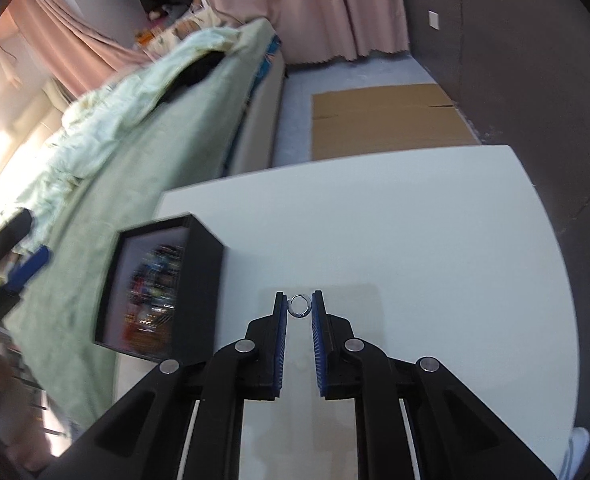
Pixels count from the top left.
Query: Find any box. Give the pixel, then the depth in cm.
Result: [200, 293], 18.0 cm
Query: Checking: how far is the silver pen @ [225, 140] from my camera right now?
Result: Not in the image
